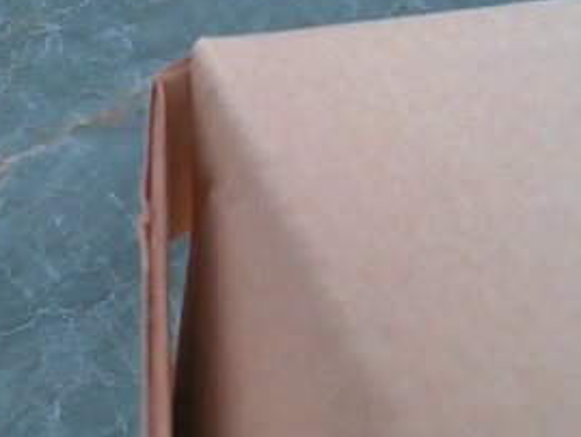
the point at <63, 375> depth (from camera)	24 centimetres
the point at <126, 236> depth (from camera)	26 centimetres
the point at <96, 223> depth (from camera)	26 centimetres
the point at <80, 381> depth (from camera)	24 centimetres
the point at <93, 191> depth (from camera)	26 centimetres
